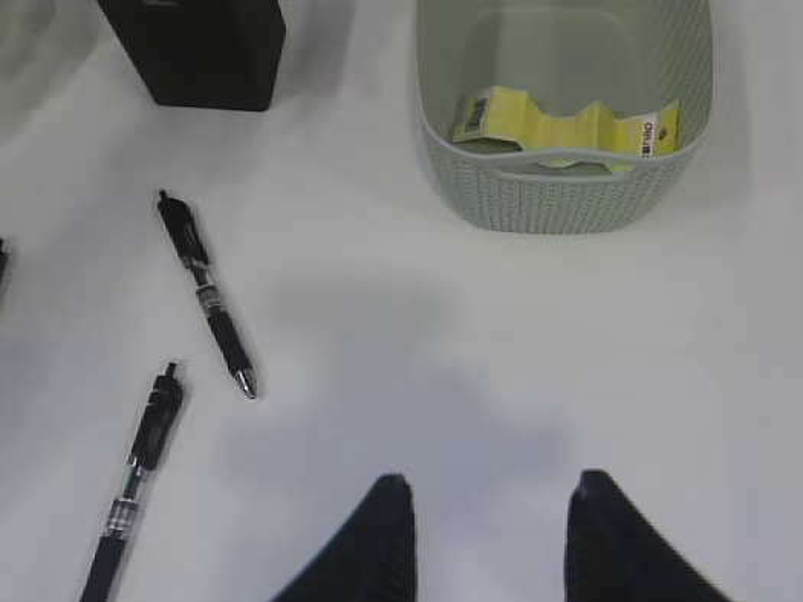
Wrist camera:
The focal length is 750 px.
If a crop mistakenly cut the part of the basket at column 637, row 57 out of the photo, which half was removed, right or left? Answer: Right
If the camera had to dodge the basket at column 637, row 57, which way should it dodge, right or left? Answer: Left
